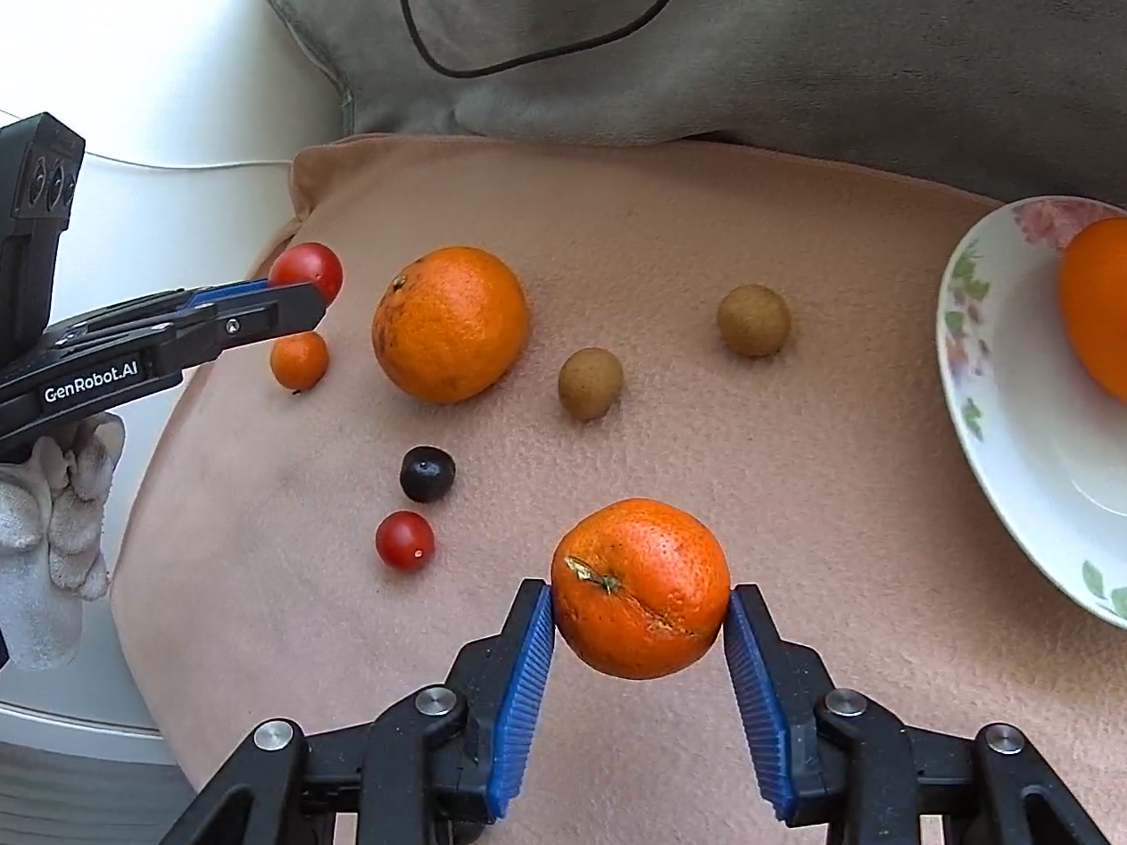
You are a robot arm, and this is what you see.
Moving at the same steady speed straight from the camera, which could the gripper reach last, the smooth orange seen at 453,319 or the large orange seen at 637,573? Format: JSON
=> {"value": "the smooth orange"}
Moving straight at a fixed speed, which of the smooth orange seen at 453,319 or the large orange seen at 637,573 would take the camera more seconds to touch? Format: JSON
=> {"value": "the smooth orange"}
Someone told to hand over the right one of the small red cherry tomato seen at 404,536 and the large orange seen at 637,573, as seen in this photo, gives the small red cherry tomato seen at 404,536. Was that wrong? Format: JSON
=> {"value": "yes"}
